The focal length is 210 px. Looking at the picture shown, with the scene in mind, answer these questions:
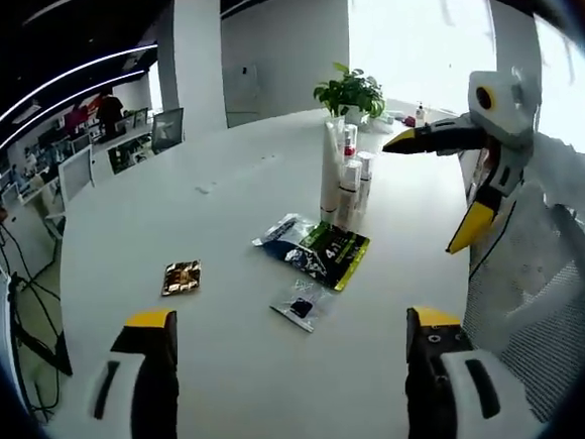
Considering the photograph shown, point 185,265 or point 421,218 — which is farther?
point 421,218

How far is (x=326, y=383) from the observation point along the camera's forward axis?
0.555 ft

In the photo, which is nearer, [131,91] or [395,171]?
[395,171]

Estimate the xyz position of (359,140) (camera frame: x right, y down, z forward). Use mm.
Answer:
(282, -330, 823)

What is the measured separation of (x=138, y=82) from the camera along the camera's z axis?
301.2cm

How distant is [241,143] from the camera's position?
0.822 m

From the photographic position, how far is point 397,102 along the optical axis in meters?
1.961

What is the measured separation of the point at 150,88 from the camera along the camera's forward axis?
3.425 m

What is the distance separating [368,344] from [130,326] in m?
0.229

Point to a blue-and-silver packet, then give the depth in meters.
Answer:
(280, 233), 0.358 meters

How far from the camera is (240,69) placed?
2803 millimetres

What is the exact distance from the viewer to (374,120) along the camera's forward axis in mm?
1016

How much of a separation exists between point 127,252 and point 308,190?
0.416 m

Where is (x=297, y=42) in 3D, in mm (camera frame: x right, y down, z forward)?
(54, -2409, 2174)

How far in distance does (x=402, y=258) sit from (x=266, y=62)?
3362 millimetres

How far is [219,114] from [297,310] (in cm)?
314.3

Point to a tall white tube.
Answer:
(329, 170)

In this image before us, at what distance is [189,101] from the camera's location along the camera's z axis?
2.249 metres

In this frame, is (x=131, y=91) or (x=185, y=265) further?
(x=131, y=91)
